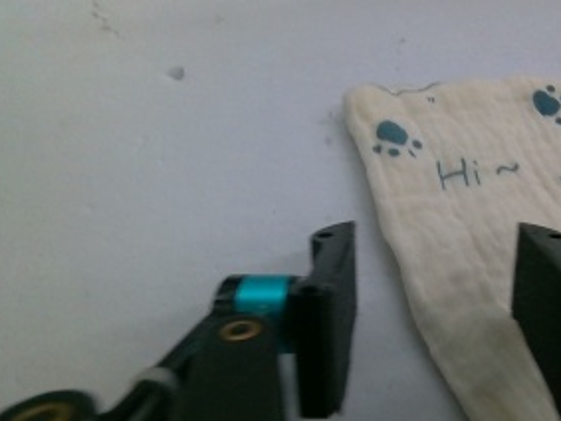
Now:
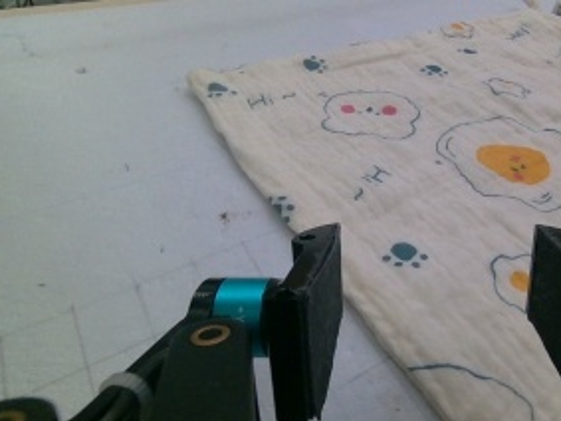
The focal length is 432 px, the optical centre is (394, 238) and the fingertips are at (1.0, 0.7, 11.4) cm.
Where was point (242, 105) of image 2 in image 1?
[429, 177]
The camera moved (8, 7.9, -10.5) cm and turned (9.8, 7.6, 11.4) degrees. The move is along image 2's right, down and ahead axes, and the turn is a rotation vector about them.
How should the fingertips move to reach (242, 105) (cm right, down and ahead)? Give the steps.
In image 1: (429, 177)
Lens distortion: small
Corrected for the turn = (429, 177) rotated by (-9.8, -7.6, -11.4) degrees = (366, 251)
Shift in y = 251 - 105 = 146 px
Pixels from centre = 251 - 238 = 13 px
Depth = (focal length · move down - pixels from centre · move ahead) / shift = (432 · 7.9 - 13 · (-10.5)) / 146 = (3412.8 - (-136.5)) / 146 = 3549.3 / 146 = 24.3 cm
Right of the camera = (x - centre x) · depth / focal length = (242 - 394) · 24.3 / 432 = -8.5 cm
Down from the camera = (y - centre y) · depth / focal length = (105 - 238) · 24.3 / 432 = -7.5 cm
From the fingertips = (right, down, depth) - fingertips = (-8.5, -7.5, 24.3) - (1.0, 0.7, 11.4) = (-9.5, -8.2, 12.9) cm
Between the fingers? no
